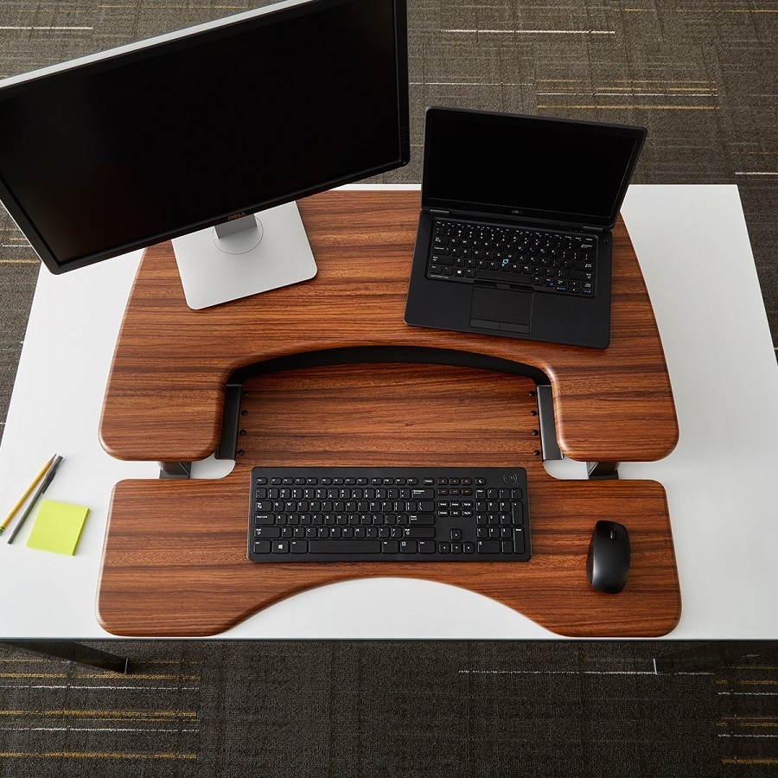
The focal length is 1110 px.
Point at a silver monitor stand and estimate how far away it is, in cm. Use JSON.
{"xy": [244, 256], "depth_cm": 178.0}
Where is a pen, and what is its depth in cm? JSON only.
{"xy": [37, 495], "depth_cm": 176.9}
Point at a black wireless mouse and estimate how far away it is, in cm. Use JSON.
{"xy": [609, 557], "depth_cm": 166.2}
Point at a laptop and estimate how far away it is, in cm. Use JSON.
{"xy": [519, 224], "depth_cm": 176.7}
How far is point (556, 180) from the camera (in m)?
1.70
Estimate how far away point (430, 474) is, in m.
1.75
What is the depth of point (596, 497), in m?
1.75
